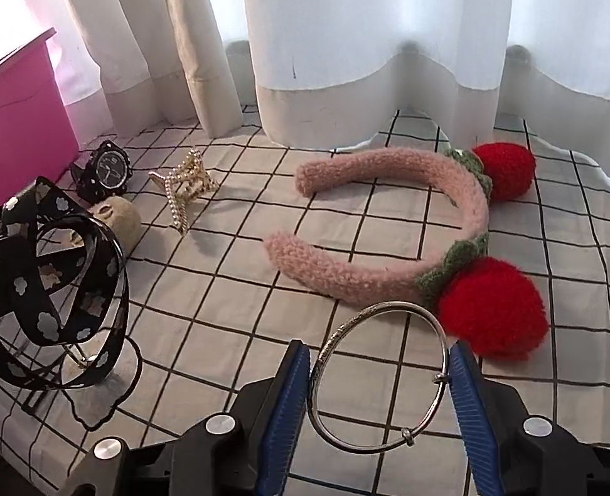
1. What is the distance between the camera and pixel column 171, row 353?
Approximately 24.1 cm.
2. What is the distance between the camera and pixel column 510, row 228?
Approximately 26.4 cm.
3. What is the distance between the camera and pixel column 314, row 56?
Approximately 29.2 cm.
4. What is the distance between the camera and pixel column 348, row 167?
Approximately 31.0 cm.
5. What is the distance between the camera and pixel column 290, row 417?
Approximately 8.6 cm.
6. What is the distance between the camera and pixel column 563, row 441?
Approximately 5.6 cm.
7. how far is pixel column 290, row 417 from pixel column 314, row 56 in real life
Around 28.5 cm, point to point.
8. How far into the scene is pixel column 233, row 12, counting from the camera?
That's 37.8 cm.
